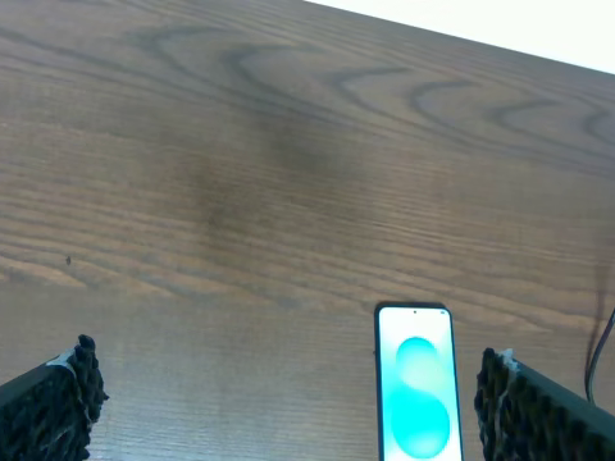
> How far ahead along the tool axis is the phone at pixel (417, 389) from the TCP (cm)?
20.1cm
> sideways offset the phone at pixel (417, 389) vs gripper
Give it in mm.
right by 110mm
